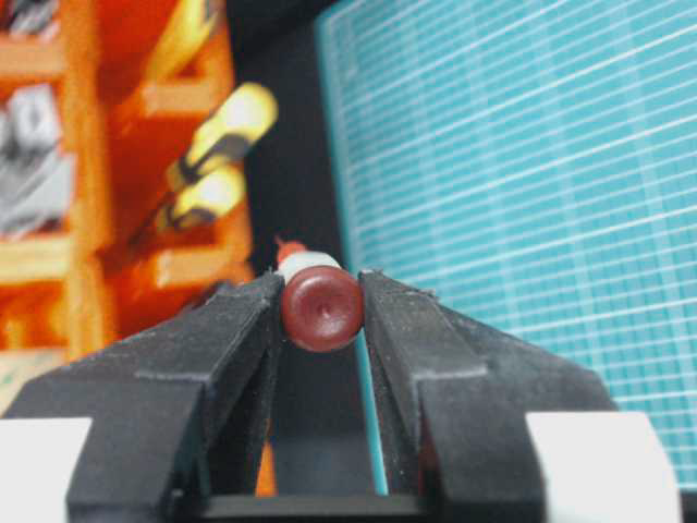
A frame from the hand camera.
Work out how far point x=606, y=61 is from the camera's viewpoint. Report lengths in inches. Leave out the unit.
16.7
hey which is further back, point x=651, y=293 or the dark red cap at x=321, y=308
point x=651, y=293
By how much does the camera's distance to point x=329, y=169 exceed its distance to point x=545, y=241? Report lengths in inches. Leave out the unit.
5.3
